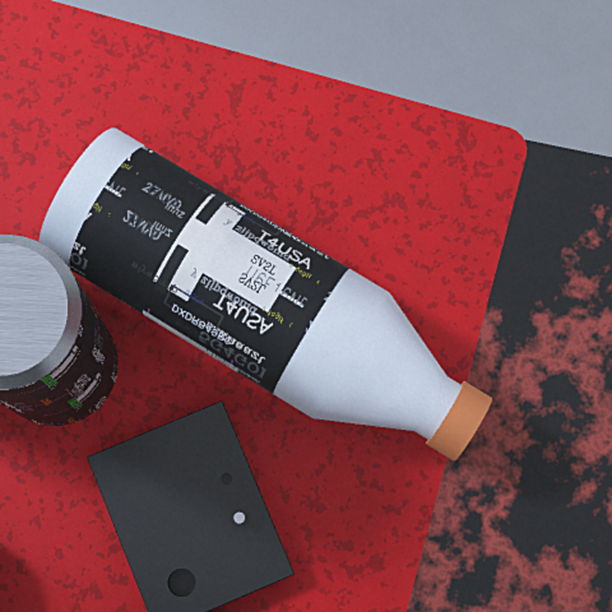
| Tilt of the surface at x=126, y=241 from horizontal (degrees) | 24 deg |
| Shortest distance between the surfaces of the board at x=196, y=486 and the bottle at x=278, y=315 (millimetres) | 16 mm |
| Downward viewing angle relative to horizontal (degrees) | 79 deg |
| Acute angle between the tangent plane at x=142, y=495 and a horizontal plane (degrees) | 0 deg |
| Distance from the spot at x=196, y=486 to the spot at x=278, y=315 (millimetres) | 86 mm |
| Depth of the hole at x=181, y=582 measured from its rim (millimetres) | 10 mm |
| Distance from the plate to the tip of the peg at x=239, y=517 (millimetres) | 8 mm |
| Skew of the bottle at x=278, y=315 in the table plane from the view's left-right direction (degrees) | 31 deg |
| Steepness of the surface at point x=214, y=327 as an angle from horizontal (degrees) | 47 deg |
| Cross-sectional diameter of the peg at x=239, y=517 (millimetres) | 4 mm |
